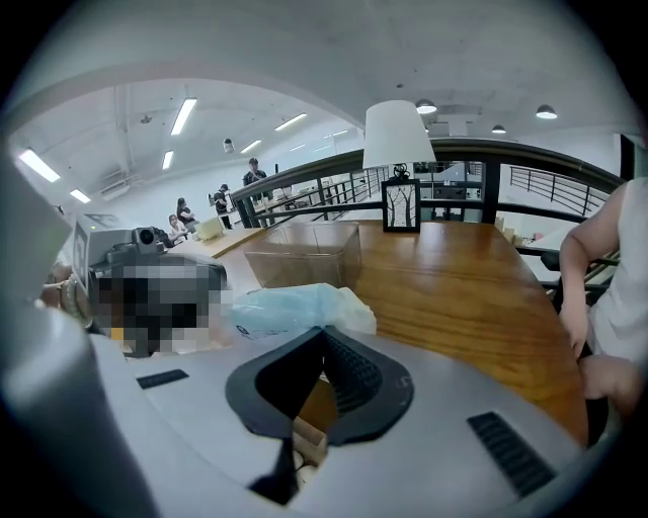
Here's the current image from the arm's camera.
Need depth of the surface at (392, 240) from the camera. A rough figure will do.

Around 375 millimeters

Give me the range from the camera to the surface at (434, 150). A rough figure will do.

Around 365 millimeters

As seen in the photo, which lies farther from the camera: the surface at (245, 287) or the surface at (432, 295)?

The surface at (245, 287)

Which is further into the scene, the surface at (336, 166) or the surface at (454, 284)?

The surface at (336, 166)

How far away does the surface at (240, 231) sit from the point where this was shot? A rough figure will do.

Around 809 millimeters

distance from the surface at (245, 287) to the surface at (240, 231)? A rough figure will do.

Around 610 millimeters

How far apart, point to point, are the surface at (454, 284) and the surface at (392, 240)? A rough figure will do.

Around 194 millimeters

